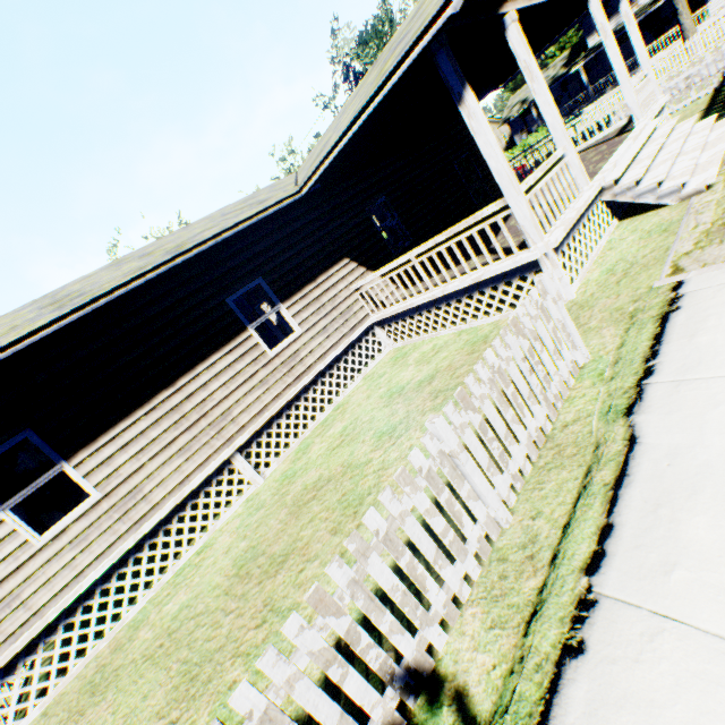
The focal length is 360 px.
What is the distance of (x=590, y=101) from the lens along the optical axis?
35312 mm

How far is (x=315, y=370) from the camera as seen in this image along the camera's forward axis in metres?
8.76

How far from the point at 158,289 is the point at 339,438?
468 cm

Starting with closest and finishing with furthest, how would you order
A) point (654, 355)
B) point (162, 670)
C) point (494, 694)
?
1. point (494, 694)
2. point (654, 355)
3. point (162, 670)

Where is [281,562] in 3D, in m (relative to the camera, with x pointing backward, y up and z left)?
(-5.02, -2.77, 1.12)

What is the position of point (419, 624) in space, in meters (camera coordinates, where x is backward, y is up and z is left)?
(-2.65, -1.92, -0.42)

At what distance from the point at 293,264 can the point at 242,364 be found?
9.23 feet

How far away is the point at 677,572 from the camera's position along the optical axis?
2246 millimetres

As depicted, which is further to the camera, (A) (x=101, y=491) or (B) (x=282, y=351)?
(B) (x=282, y=351)

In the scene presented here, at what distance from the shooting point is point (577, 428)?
150 inches

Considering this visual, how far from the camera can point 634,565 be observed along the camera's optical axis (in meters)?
2.41

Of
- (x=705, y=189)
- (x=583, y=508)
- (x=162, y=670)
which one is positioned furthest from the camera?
(x=705, y=189)

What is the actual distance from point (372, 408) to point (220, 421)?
316 centimetres

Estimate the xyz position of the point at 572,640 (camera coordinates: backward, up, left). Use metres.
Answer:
(-2.28, -1.75, -1.32)

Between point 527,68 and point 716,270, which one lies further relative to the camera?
point 527,68

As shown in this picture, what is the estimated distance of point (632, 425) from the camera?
10.9ft

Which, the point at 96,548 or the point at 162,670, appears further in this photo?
the point at 96,548

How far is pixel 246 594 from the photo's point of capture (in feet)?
16.1

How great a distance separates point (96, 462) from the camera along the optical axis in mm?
6305

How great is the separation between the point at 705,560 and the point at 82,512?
26.1 ft

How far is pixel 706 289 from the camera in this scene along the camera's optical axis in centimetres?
425

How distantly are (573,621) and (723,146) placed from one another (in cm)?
982

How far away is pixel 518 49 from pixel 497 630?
28.6ft
